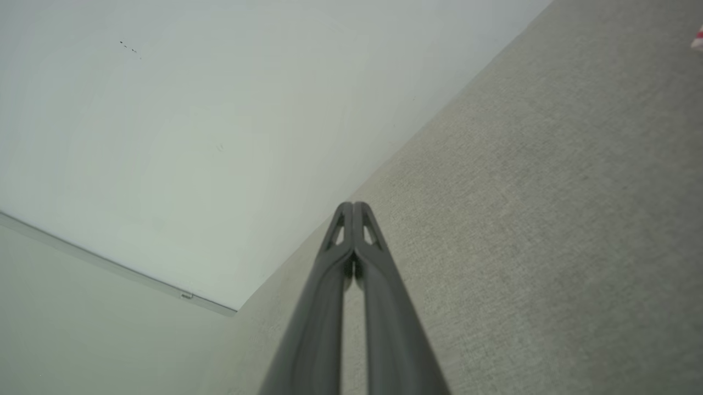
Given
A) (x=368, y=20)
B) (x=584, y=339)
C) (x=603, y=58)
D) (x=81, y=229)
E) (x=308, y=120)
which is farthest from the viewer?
(x=81, y=229)

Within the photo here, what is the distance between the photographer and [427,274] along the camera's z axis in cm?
22.8

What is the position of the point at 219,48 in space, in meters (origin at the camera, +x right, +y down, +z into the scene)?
(-0.258, -0.291, 0.528)

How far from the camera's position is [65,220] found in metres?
0.796

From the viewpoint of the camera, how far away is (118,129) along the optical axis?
629 mm

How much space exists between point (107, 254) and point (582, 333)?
3.948 ft

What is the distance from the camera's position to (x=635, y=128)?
0.158 meters

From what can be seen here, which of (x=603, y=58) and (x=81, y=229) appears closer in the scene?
(x=603, y=58)

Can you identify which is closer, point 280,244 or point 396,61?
point 396,61

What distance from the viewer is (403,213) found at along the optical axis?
31.0 centimetres

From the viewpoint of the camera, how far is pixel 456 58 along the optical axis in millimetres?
529

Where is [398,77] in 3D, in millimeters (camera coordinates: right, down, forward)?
(99, -241, 552)

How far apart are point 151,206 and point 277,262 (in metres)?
0.399

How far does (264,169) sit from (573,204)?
631 millimetres

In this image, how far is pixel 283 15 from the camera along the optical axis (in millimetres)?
495

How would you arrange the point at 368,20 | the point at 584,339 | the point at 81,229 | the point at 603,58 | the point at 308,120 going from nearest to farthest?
the point at 584,339, the point at 603,58, the point at 368,20, the point at 308,120, the point at 81,229

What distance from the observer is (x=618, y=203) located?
0.145 m

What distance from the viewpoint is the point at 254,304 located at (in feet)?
2.055

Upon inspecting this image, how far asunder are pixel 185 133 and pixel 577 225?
0.723 meters

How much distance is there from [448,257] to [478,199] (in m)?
0.057

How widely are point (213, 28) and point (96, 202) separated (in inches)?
24.81

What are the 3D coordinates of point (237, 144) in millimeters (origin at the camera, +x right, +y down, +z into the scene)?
(-268, -122, 642)
